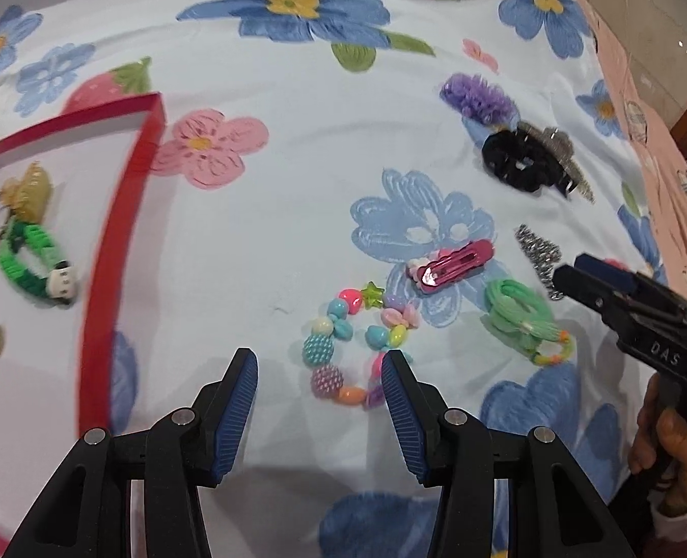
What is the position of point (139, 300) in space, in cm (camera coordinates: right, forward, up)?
(-9.6, 12.7, -1.0)

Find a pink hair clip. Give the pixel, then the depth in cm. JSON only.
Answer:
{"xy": [455, 266], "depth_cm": 17.2}

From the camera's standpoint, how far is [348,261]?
16.2cm

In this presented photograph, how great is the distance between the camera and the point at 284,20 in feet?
0.89

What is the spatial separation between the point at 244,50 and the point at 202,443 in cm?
30.9

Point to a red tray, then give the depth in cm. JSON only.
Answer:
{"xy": [129, 187], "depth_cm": 13.2}

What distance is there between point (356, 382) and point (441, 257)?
86 mm

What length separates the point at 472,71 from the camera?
349 millimetres

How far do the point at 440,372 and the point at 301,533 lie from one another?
98 mm

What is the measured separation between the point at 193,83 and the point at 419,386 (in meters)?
0.26

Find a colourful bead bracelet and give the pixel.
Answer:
[356,346]

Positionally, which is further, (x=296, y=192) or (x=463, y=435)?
(x=296, y=192)

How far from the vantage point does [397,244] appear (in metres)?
0.18

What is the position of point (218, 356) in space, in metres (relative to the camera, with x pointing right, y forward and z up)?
(-0.053, 0.125, -0.034)

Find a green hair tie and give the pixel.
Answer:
(519,316)

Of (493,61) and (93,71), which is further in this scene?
(493,61)

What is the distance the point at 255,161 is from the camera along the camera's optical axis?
17.9 centimetres

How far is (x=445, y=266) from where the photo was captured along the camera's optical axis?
0.17 m

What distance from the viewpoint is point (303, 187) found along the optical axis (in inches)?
7.00

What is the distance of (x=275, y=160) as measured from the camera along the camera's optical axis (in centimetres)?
18.3

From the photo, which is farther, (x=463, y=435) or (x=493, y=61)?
(x=493, y=61)
